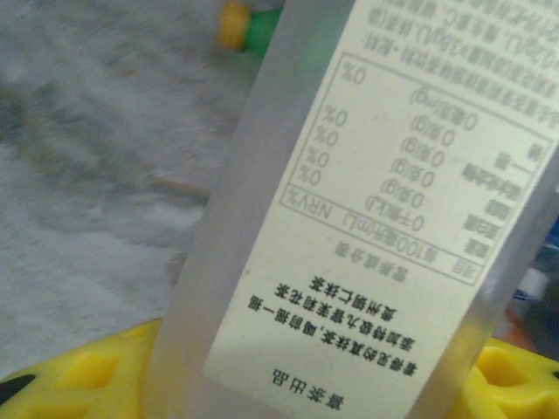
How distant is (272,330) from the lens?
5.1 cm

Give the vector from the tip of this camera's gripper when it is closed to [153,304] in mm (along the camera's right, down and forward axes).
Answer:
(-88, 27, 133)

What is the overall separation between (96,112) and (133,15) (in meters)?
0.079

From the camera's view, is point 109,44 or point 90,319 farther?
point 109,44

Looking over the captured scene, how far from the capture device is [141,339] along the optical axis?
78 millimetres

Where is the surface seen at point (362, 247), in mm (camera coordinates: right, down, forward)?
(11, 5, 48)

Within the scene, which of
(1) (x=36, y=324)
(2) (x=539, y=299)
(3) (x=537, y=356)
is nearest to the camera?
(3) (x=537, y=356)

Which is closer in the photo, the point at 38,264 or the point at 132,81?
the point at 38,264

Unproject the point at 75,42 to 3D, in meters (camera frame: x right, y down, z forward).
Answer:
(-0.141, -0.114, 0.230)

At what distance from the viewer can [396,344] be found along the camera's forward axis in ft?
0.162

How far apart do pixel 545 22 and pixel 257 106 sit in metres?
0.041

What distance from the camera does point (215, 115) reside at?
0.841 ft

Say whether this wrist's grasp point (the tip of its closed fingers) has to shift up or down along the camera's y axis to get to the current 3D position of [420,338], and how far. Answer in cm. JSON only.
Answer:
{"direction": "up", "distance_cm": 1.6}

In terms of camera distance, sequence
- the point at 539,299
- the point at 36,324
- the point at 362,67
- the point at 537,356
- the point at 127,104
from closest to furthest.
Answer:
the point at 362,67
the point at 537,356
the point at 36,324
the point at 127,104
the point at 539,299

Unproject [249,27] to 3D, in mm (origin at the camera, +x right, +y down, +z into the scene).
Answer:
(-23, -122, 227)

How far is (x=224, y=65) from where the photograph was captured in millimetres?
264

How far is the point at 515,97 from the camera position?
0.045 meters

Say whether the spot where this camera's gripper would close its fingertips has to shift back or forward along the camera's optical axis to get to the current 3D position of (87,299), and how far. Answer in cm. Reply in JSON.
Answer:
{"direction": "forward", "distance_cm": 12.1}

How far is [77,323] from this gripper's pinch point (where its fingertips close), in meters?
0.178

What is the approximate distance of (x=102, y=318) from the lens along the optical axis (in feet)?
0.705

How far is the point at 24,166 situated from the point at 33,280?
71mm

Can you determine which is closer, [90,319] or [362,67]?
[362,67]

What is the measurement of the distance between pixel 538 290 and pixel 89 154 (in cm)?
35.9

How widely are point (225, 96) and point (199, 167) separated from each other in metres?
0.060

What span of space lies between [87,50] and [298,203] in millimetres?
252

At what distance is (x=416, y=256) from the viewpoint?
4.8cm

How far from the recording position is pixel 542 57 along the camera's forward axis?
4.5 centimetres
